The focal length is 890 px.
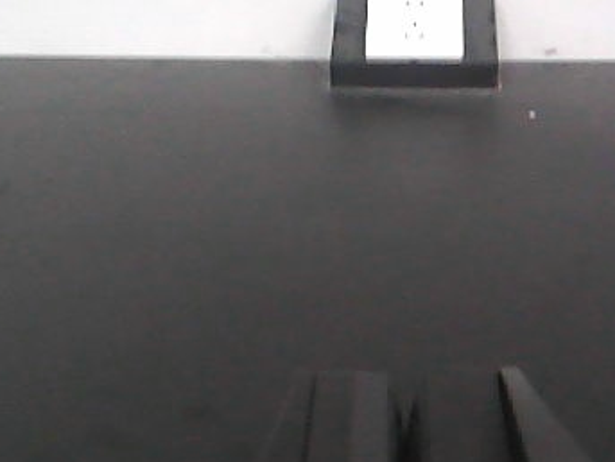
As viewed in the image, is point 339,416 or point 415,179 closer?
point 339,416

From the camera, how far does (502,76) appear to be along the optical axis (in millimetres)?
792

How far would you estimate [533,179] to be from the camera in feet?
1.936

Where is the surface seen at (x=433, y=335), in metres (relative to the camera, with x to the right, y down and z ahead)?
(0.062, 0.052, 0.434)

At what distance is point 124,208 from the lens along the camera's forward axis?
0.583m

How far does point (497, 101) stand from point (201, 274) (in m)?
0.345

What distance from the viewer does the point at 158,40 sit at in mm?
875

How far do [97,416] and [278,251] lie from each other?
157 millimetres

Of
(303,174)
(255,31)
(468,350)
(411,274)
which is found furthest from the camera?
(255,31)

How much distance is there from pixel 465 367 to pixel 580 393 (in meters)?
0.053

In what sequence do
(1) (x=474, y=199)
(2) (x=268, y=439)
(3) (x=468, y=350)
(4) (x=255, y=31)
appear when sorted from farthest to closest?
(4) (x=255, y=31) → (1) (x=474, y=199) → (3) (x=468, y=350) → (2) (x=268, y=439)

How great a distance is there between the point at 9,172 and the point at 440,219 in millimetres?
307

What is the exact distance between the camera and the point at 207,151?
0.664 meters

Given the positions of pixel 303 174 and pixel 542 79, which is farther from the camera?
pixel 542 79

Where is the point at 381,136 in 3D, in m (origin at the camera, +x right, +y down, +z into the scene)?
(0.056, -0.072, 0.677)

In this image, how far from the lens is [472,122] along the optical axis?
0.694m

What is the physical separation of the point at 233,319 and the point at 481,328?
125 mm

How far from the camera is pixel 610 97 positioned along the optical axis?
0.728m

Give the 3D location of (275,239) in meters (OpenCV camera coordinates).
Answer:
(-0.019, 0.005, 0.535)

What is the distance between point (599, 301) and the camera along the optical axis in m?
0.451

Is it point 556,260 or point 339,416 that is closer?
point 339,416

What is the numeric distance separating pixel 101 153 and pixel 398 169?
220 millimetres

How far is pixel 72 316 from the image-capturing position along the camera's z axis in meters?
0.472
